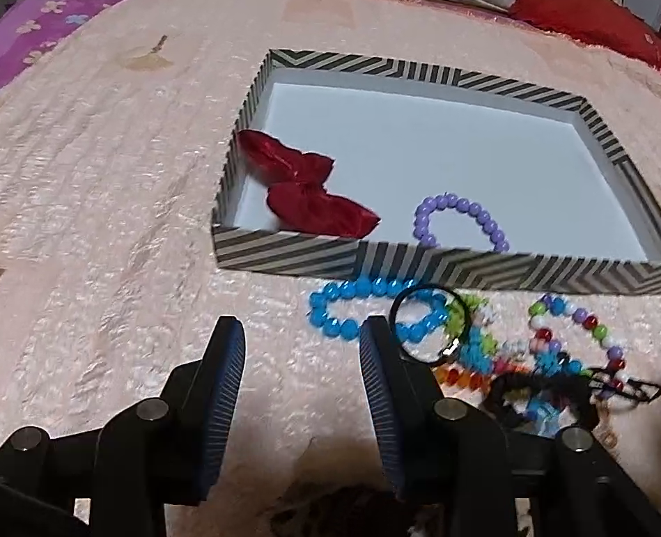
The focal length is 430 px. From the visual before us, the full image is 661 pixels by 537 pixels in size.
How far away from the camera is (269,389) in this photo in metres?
0.202

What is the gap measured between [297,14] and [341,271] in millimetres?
455

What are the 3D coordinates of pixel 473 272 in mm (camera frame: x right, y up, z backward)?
(82, -4, -235)

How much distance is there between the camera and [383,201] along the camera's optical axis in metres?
0.289

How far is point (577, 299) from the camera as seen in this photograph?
255 millimetres

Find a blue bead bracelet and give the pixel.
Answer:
(360, 309)

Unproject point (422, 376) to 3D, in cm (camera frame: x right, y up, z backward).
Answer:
(2.1, -2.5, -9.4)

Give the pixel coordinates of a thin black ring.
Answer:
(426, 320)

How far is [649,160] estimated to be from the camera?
38.6 cm

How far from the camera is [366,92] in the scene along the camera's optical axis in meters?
0.377

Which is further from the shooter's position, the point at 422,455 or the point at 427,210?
the point at 427,210

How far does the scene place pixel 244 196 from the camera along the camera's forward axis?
11.03 inches

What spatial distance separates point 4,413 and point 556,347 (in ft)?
0.995

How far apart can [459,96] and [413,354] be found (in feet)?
0.902

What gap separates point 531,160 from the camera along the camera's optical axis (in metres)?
0.340

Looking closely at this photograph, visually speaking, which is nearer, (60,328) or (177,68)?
(60,328)

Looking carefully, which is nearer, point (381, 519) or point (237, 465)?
point (381, 519)

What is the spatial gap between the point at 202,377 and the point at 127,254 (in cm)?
17.6

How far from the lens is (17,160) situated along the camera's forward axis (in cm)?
28.5
